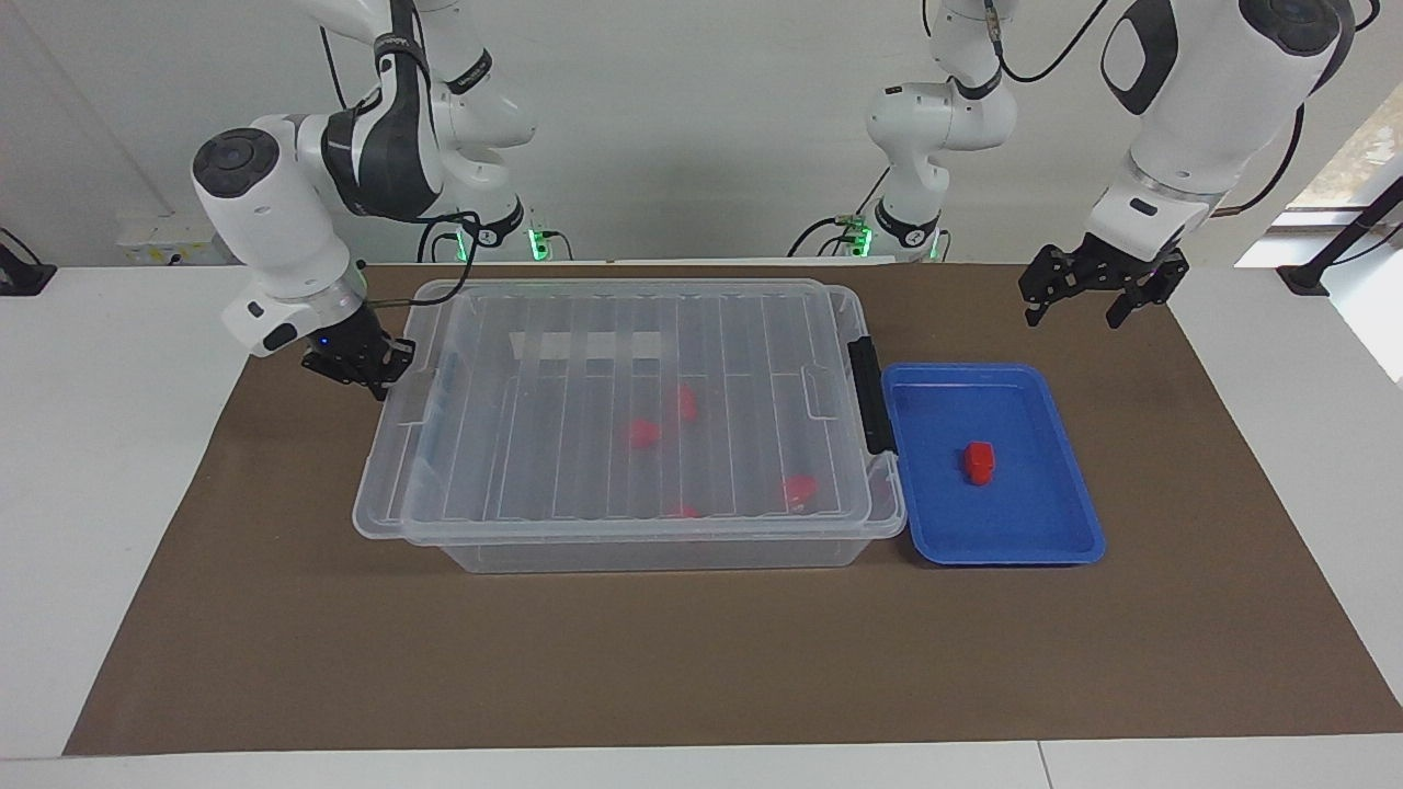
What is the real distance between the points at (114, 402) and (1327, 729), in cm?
172.6
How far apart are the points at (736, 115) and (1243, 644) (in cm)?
144.6
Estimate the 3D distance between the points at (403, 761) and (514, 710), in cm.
12.9
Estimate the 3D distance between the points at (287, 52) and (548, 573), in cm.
137.8
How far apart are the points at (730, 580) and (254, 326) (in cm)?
61.8
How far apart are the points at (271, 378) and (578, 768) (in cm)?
77.6
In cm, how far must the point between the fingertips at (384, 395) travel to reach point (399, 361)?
10.1
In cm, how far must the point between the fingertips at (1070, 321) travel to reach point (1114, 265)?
12.4
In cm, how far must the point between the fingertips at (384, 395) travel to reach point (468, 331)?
13.6
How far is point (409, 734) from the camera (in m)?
0.784
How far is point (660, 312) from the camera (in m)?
0.951
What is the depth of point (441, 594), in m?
0.881
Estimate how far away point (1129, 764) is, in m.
0.783
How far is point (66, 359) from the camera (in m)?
1.086
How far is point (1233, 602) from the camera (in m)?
0.901
